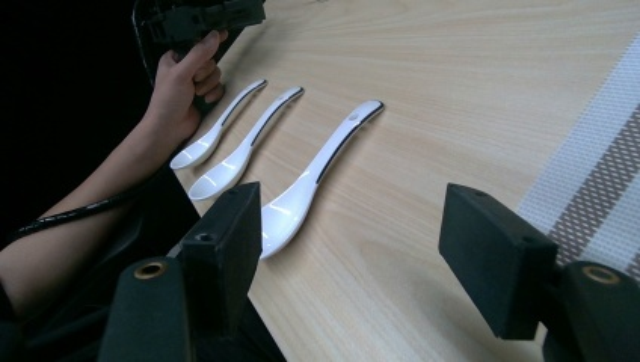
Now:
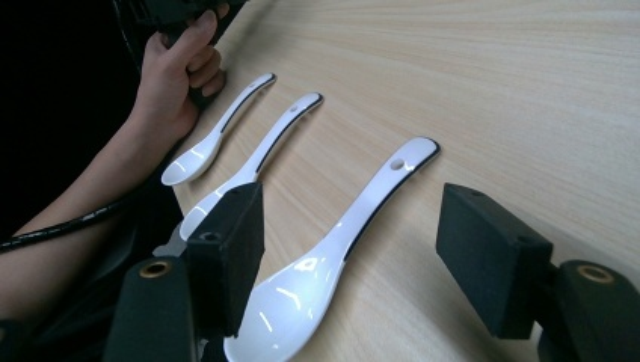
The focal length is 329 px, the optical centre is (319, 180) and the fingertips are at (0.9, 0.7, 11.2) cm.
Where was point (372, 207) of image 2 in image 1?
[334, 146]
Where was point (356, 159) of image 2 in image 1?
[328, 124]
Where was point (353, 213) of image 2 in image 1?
[321, 152]
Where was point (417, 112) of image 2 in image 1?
[369, 87]
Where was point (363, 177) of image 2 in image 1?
[329, 133]
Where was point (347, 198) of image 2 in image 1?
[317, 148]
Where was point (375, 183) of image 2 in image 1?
[336, 133]
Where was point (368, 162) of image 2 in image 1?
[335, 124]
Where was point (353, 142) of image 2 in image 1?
[325, 114]
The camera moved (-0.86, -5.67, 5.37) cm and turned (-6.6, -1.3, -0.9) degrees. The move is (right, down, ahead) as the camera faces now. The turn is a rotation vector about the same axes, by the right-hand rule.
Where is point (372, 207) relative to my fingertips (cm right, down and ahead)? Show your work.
Match in image 1: (334, 146)
Lens distortion: small
Without the rotation = (334, 146) rotated by (6.6, 1.3, 0.9) degrees = (343, 107)
Shift in y = 107 - 207 = -100 px
Pixels from centre = 107 - 180 = -73 px
Depth = (focal length * move down - pixels from centre * move ahead) / shift = (329 * (-5.67) - (-73) * 5.37) / (-100) = (-1865.43 - (-392.01)) / (-100) = -1473.42 / (-100) = 14.7 cm
Right of the camera = (x - centre x) * depth / focal length = (372 - 319) * 14.7 / 329 = 2.4 cm
Down from the camera = (y - centre y) * depth / focal length = (207 - 180) * 14.7 / 329 = 1.2 cm
From the fingertips = (right, down, depth) - fingertips = (2.4, 1.2, 14.7) - (0.9, 0.7, 11.2) = (1.5, 0.5, 3.5) cm
Between the fingers? no
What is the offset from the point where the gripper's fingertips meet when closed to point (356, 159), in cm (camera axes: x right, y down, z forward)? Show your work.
Match in image 1: (328, 124)
Lens distortion: small
Without the rotation = (328, 124) rotated by (6.6, 1.3, 0.9) degrees = (337, 84)
Shift in y = 84 - 159 = -75 px
Pixels from centre = 84 - 180 = -96 px
Depth = (focal length * move down - pixels from centre * move ahead) / shift = (329 * (-5.67) - (-96) * 5.37) / (-75) = (-1865.43 - (-515.52)) / (-75) = -1349.91 / (-75) = 18.0 cm
Right of the camera = (x - centre x) * depth / focal length = (356 - 319) * 18.0 / 329 = 2.0 cm
Down from the camera = (y - centre y) * depth / focal length = (159 - 180) * 18.0 / 329 = -1.1 cm
From the fingertips = (right, down, depth) - fingertips = (2.0, -1.1, 18.0) - (0.9, 0.7, 11.2) = (1.1, -1.8, 6.8) cm
Between the fingers? no
